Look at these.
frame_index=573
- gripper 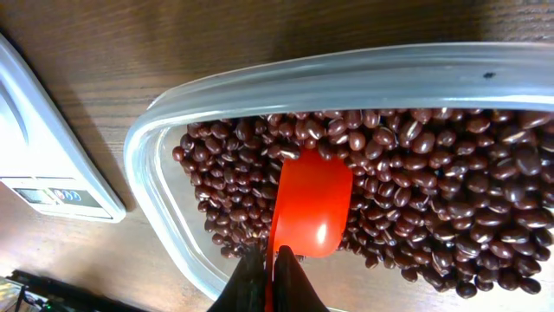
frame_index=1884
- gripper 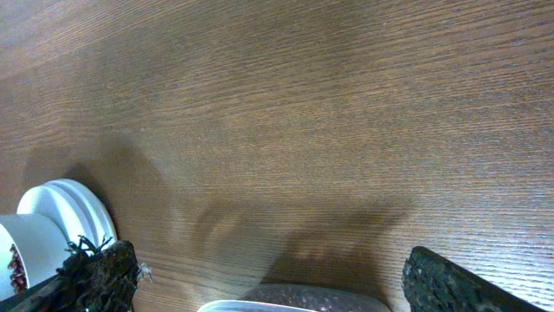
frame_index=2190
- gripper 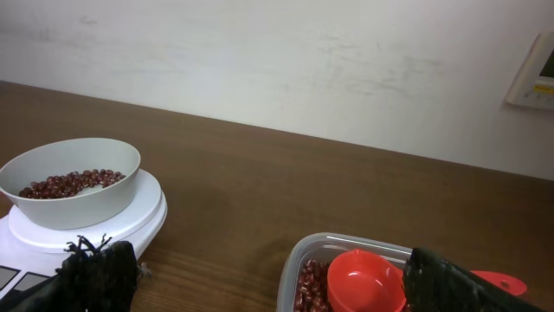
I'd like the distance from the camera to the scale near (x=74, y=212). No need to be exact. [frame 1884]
300 mm
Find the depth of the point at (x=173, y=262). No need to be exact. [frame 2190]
298 mm
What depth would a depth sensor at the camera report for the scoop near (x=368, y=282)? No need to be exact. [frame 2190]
232 mm
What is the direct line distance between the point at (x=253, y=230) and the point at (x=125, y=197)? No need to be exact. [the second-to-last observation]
167 mm
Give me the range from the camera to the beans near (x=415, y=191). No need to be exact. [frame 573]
104 mm
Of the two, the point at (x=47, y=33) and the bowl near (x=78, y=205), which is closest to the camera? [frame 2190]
the bowl near (x=78, y=205)
